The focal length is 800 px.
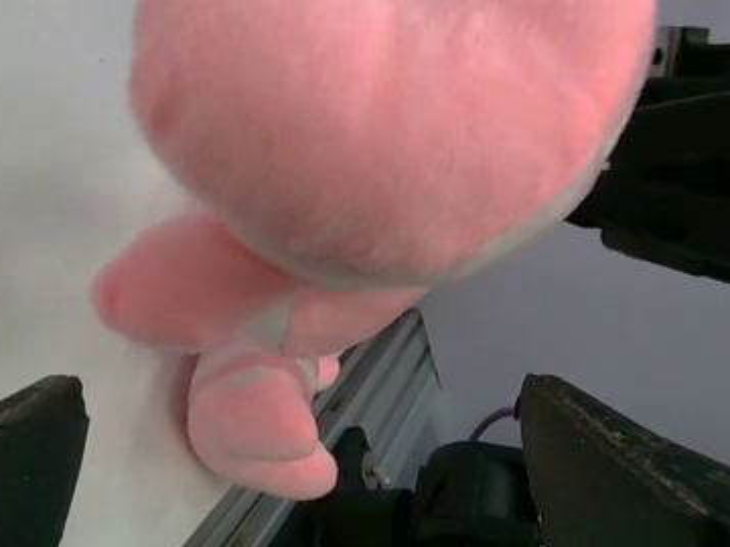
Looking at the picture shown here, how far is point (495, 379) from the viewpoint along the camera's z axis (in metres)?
0.776

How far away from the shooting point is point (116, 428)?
14.39 inches

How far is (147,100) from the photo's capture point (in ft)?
0.370

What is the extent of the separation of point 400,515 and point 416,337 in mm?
305

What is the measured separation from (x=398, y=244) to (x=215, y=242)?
5.3 centimetres

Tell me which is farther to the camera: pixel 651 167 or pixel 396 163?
pixel 651 167

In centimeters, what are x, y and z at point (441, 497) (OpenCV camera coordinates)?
(4.3, 12.8, 45.2)

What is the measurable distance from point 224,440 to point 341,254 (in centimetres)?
28.2

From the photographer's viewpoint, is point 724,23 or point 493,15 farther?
point 724,23

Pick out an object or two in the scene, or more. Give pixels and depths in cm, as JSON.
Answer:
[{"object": "toy", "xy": [388, 110], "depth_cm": 11.3}]

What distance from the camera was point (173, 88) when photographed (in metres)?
0.110

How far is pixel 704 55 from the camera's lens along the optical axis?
0.855ft

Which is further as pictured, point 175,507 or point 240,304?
point 175,507

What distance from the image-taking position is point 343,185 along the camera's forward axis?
114 mm

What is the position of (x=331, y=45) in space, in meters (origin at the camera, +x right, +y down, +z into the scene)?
(-0.005, -0.031, 0.110)

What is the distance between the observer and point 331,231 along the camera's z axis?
117 millimetres

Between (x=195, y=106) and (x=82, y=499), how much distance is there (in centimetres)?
27.7

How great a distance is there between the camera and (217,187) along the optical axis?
0.382 feet
